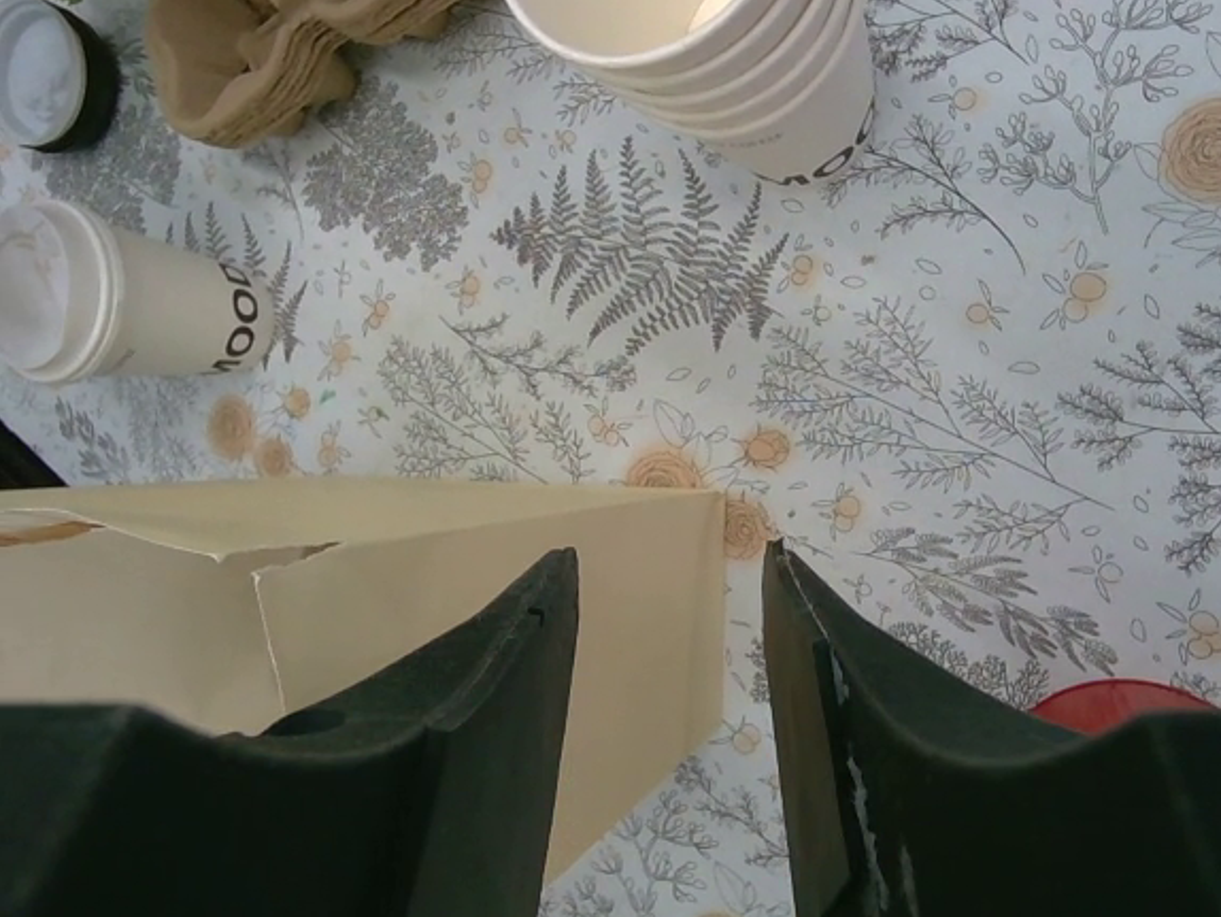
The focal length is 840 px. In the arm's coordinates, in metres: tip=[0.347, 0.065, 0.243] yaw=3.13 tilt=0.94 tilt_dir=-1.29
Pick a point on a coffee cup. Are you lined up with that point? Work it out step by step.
Coffee cup: pixel (103, 301)
Spot straight below the gripper: (874, 512)
Offset right in the image ~ -0.337 m
Offset up in the image ~ 0.097 m
Image right, in the arm's axes = (cos(yaw), sin(yaw)) = (cos(3.13), sin(3.13)) = (-1.000, 0.012)
Image up, in the arm's axes = (-sin(yaw), cos(yaw)) = (-0.012, -1.000)
Move = offset right * image right + offset up * image up = -0.337 * (-1.000, 0.012) + 0.097 * (-0.012, -1.000) = (0.336, -0.101) m
Goal = tip + move = (0.347, 0.065) + (0.336, -0.101) = (0.683, -0.036) m
Length of the move = sqrt(0.336**2 + (-0.101)**2) = 0.351 m
Lined up (within 0.02 m)? 0.351 >= 0.02, so no
